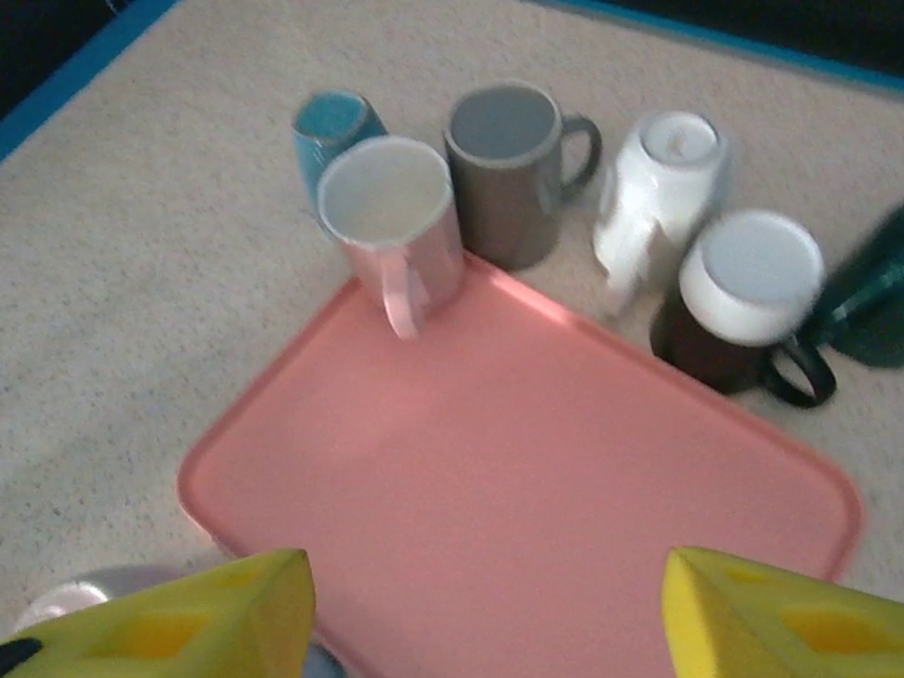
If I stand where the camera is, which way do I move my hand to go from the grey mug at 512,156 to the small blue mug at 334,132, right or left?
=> Left.
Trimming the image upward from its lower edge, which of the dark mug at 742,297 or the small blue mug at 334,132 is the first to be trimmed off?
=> The dark mug.
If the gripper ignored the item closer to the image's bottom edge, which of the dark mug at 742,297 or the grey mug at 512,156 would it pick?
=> The grey mug.
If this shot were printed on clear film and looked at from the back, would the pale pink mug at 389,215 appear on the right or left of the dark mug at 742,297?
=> Right.
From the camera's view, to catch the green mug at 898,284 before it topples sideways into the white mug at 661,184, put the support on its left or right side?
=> Left.
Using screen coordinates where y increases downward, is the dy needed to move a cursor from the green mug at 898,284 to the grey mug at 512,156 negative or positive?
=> Negative.
